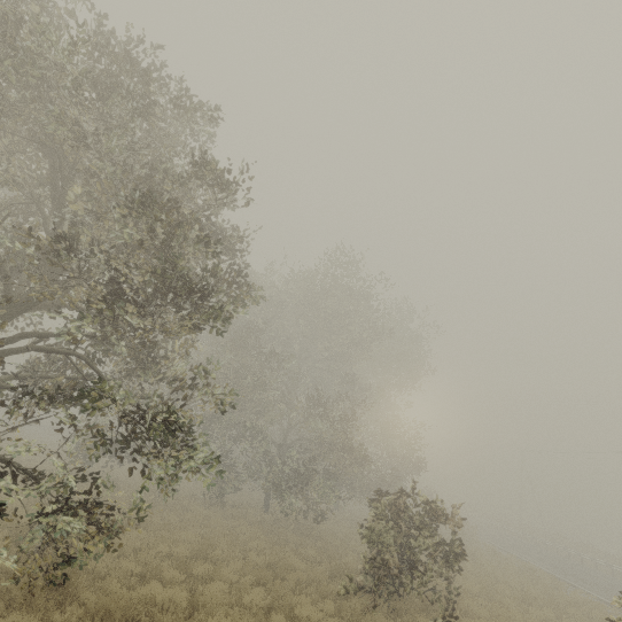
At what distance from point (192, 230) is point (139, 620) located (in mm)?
8155

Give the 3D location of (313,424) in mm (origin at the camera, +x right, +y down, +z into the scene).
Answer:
(183, 6250, 20192)

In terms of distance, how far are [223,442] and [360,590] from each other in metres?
11.0

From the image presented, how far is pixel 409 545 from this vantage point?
10.9m

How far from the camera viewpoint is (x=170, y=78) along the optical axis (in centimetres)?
867

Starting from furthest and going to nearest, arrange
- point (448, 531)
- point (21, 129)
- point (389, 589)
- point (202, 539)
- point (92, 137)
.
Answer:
point (448, 531) > point (202, 539) > point (389, 589) > point (21, 129) > point (92, 137)

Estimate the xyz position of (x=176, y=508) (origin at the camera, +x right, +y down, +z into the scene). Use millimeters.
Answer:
(-6134, 9060, 16872)

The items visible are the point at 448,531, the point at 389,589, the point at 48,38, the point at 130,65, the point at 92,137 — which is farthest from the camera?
the point at 448,531

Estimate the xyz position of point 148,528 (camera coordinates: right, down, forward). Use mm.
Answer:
(-6113, 8230, 13976)

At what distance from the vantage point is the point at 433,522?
11.6 meters

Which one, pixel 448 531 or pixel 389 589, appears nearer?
pixel 389 589

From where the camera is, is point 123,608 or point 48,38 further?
point 123,608

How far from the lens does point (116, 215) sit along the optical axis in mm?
6862

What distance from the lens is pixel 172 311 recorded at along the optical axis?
6.42 m

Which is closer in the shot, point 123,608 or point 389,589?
point 123,608

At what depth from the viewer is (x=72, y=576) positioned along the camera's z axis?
7.78m

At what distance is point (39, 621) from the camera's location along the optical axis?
6573 mm

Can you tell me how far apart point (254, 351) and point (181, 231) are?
14633mm

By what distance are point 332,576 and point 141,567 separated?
6767 millimetres

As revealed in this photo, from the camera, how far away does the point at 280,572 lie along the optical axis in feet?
38.1

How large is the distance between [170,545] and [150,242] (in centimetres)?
1043

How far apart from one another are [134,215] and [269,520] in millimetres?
19319

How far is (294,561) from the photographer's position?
12.6 m
